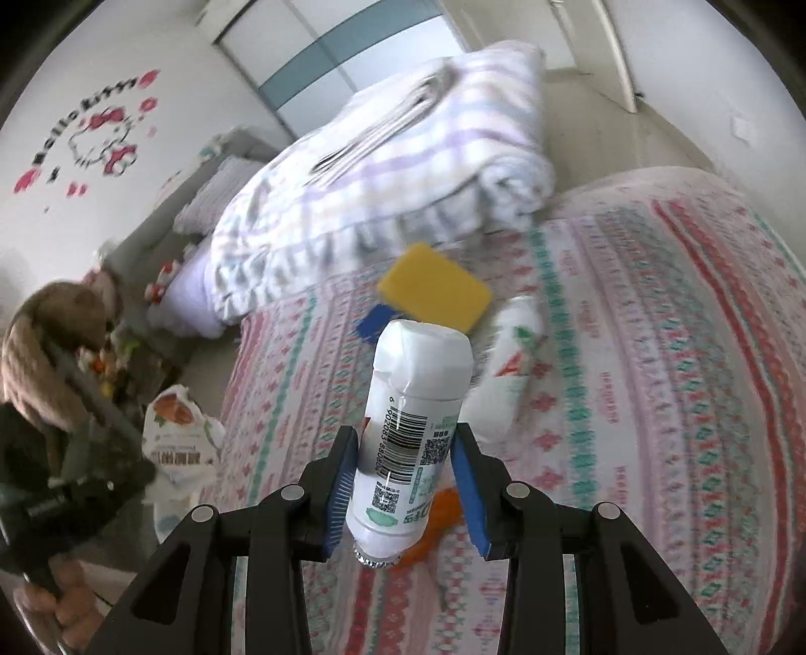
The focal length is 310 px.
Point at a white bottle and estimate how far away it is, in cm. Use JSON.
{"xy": [410, 428], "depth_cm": 10.3}
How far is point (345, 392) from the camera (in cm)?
30.5
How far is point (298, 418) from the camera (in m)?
0.32
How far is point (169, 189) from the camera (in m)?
1.39
